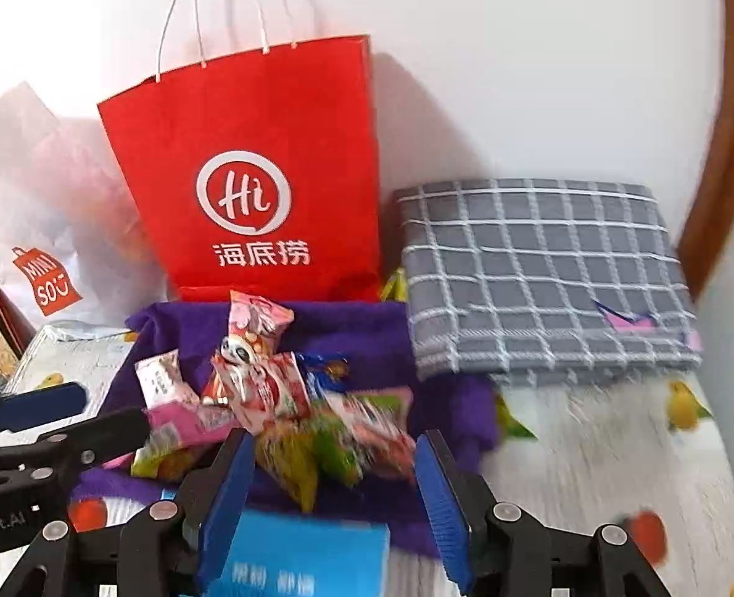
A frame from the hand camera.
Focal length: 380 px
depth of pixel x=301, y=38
The camera is 315 mm from pixel x=301, y=38.

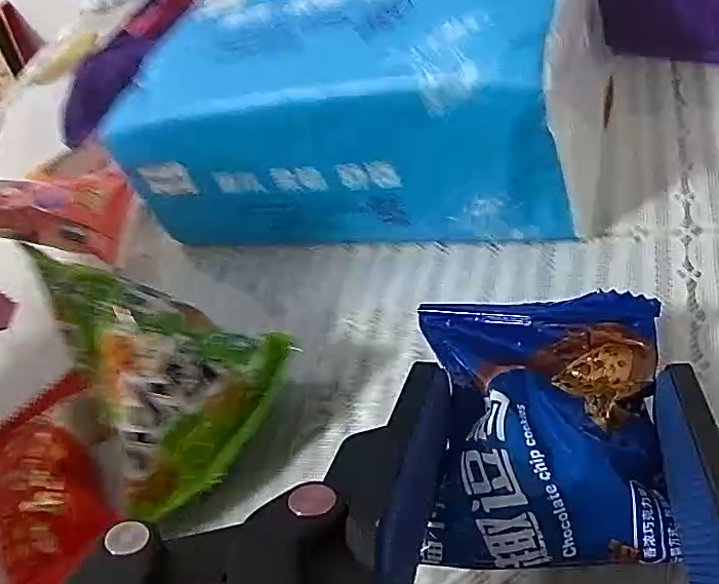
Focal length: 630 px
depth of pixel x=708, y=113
The camera is 170 mm from pixel x=708, y=113.

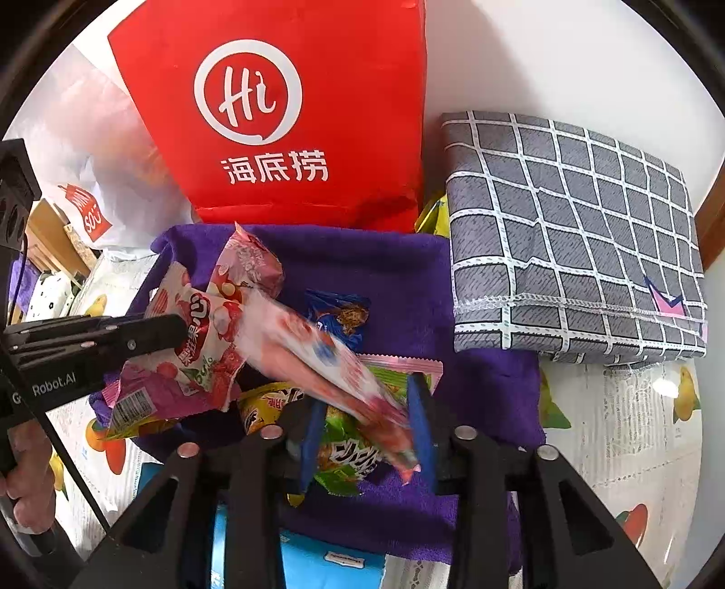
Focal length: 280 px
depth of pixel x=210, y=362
The camera is 144 mm from pixel x=210, y=362.

